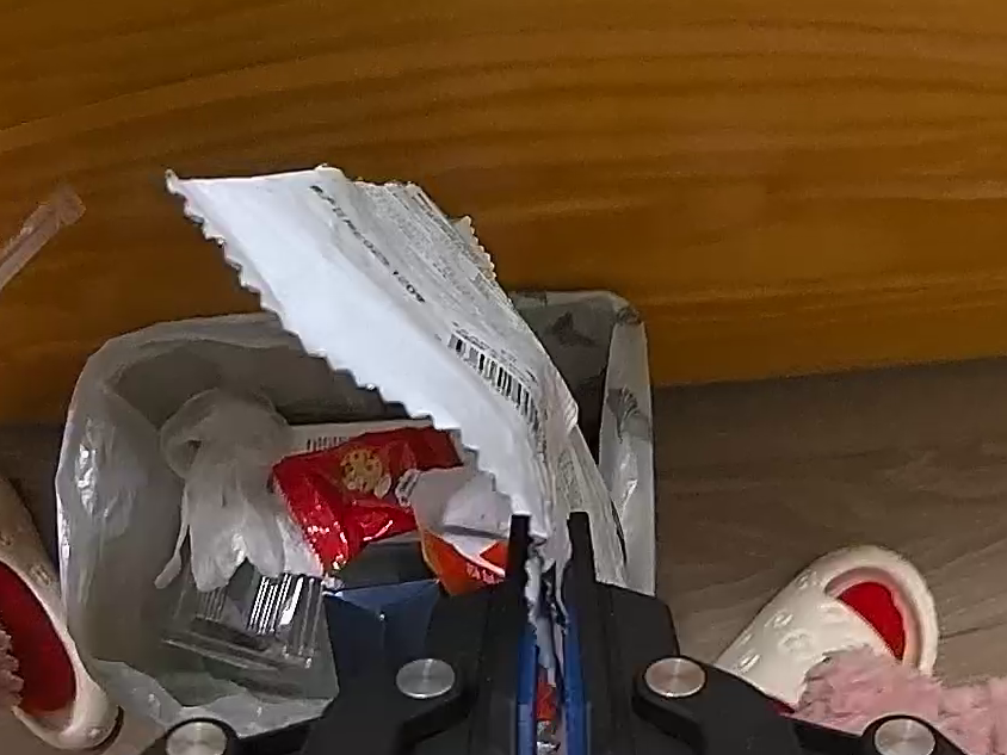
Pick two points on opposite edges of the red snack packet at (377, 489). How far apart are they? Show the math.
Real size ≈ 5.7 cm
Edge pixels: (350, 438), (401, 533)
Size in pixels = √((401 − 350)² + (533 − 438)²) = 108 px
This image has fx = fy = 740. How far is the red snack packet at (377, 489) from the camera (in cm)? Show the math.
Depth = focal length × real size / size in pixels = 740 × 5.7 / 108 = 39.1 cm
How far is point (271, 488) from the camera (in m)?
0.36
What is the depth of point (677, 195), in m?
0.28
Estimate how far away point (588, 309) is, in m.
0.33
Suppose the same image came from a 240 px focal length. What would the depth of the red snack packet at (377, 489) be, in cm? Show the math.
Depth = focal length × real size / size in pixels = 240 × 5.7 / 108 = 12.7 cm
